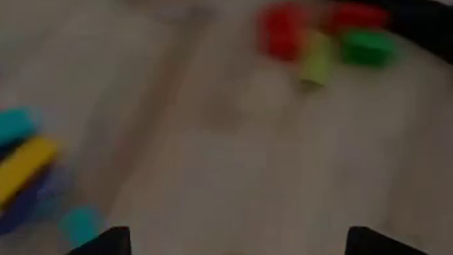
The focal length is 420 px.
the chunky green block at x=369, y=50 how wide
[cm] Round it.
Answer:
Around 4cm
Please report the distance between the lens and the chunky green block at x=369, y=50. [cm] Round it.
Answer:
Around 49cm
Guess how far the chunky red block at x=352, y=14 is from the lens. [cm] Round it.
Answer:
Around 50cm
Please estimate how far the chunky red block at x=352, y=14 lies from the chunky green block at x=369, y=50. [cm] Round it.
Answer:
Around 5cm
